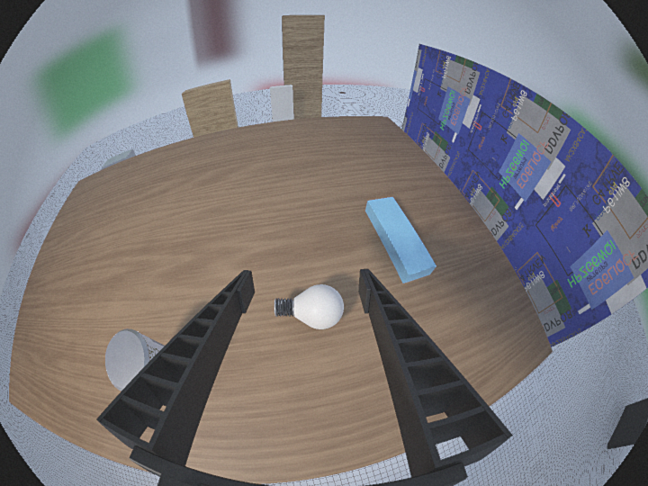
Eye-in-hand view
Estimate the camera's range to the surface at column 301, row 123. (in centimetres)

~68.9 cm.

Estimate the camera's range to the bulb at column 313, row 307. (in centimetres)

~26.7 cm.

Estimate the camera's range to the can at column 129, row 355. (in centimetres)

~16.0 cm.

